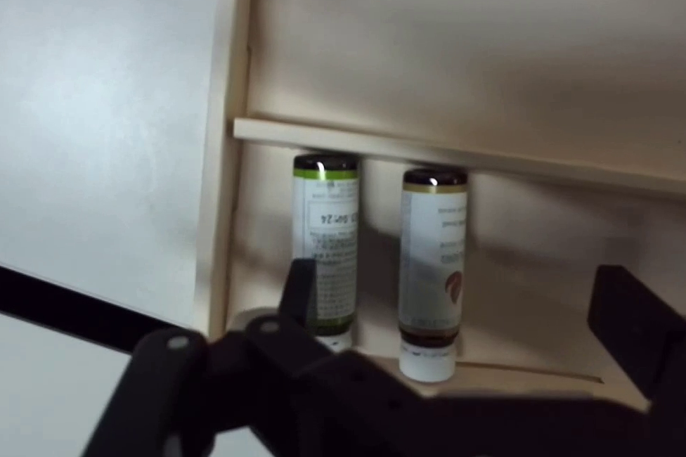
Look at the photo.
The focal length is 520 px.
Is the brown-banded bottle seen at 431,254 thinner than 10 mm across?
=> No
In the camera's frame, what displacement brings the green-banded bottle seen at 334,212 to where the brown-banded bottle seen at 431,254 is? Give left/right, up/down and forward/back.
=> 34 mm right, 15 mm down and 3 mm forward
